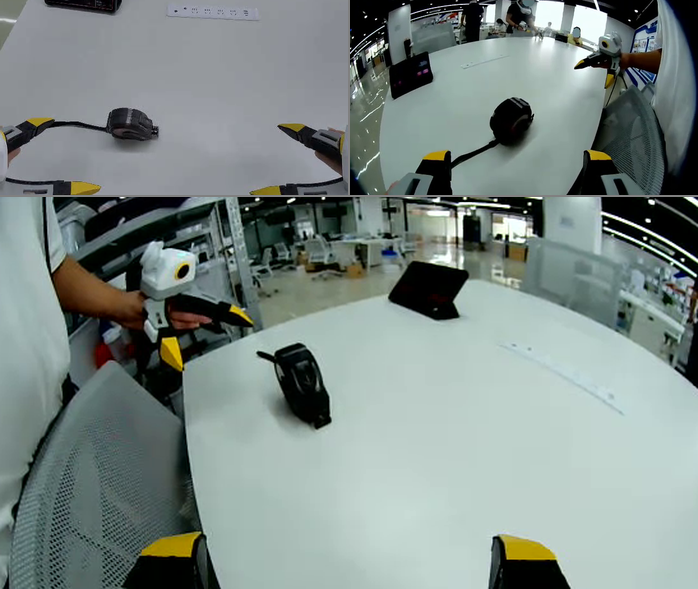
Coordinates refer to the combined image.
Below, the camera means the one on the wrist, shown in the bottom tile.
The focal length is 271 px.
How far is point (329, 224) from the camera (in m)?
5.07
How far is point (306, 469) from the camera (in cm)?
28.1
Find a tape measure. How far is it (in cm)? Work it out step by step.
Location: (301, 384)
Opposite edges: (282, 350), (326, 424)
Apparent size = sqrt((326 - 282)**2 + (424 - 350)**2) = 86 px
Real size ~ 11.0 cm
Depth = focal length * real size / apparent size = 271 * 11.0 / 86 = 34.7 cm
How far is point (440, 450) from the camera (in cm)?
28.2
